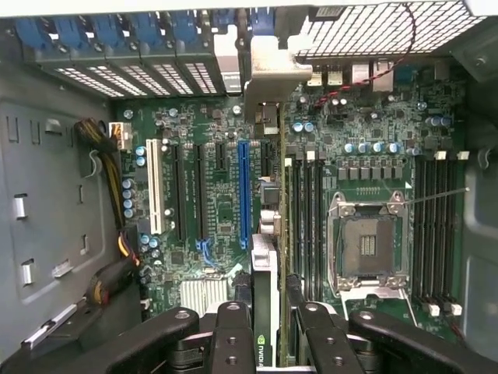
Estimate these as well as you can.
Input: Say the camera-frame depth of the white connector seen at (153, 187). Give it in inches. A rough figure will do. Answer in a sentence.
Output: The white connector seen at (153, 187) has a depth from the camera of 11 inches.
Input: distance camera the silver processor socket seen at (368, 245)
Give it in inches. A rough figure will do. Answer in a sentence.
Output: Relative to the camera, the silver processor socket seen at (368, 245) sits at a depth of 11 inches.
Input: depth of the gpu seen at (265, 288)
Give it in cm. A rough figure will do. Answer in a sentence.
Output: The camera sees the gpu seen at (265, 288) at a depth of 13 centimeters.
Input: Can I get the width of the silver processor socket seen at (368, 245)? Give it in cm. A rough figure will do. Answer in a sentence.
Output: The silver processor socket seen at (368, 245) is roughly 8 centimeters across.
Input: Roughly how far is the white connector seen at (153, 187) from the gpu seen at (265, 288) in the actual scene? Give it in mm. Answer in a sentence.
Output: The vector from the white connector seen at (153, 187) to the gpu seen at (265, 288) has a length of 177 millimeters.
